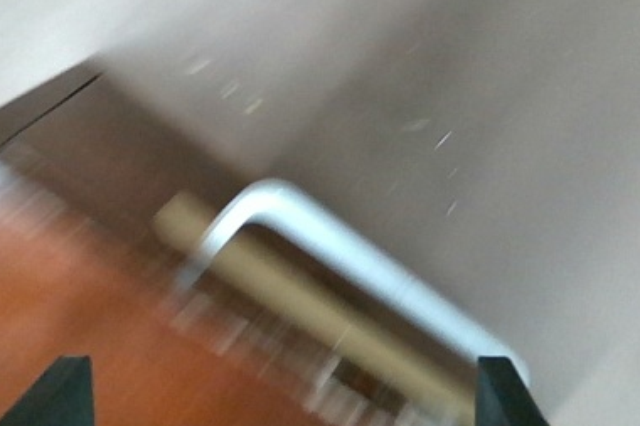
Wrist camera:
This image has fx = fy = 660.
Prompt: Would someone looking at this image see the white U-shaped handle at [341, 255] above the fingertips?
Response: Yes.

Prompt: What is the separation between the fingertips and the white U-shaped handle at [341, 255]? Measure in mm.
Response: 108 millimetres away.

